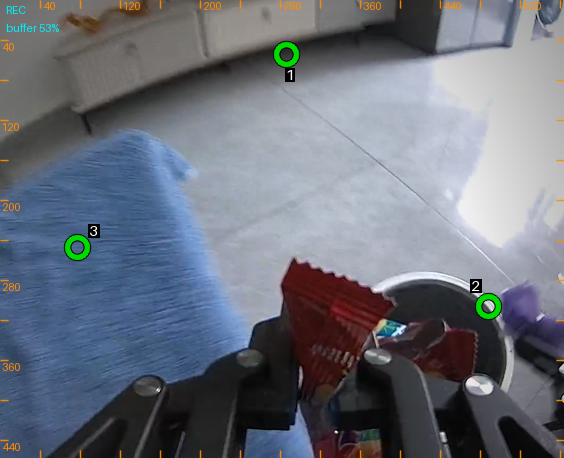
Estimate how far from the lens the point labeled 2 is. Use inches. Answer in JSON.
{"result_in": 15.9}
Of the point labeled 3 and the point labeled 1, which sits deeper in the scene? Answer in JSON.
{"result": "point labeled 1"}
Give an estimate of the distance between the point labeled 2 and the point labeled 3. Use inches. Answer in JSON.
{"result_in": 20.3}
